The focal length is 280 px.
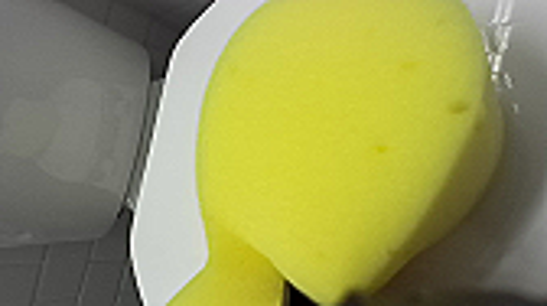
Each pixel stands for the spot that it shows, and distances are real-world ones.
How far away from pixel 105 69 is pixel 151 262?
0.894ft

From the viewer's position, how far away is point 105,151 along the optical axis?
40.9 cm

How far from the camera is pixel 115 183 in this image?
432 millimetres

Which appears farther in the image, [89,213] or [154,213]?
[89,213]

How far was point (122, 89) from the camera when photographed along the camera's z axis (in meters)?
0.41

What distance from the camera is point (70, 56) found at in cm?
36.9

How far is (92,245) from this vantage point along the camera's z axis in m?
0.64

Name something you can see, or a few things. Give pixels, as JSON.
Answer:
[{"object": "sponge", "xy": [343, 141]}]

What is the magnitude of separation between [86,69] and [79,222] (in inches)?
8.87

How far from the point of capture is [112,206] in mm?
445

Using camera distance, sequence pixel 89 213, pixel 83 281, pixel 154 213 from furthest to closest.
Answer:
pixel 83 281, pixel 89 213, pixel 154 213

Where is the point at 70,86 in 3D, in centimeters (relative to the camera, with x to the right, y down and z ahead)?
(-25.3, -9.0, 36.6)

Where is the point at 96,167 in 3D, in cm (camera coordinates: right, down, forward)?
(-24.4, 1.7, 40.8)

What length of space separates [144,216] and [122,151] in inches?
5.88

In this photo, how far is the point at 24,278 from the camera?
0.57m

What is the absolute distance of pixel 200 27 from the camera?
0.30 metres

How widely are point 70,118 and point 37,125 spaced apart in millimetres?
35

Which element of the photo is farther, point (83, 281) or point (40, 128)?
point (83, 281)
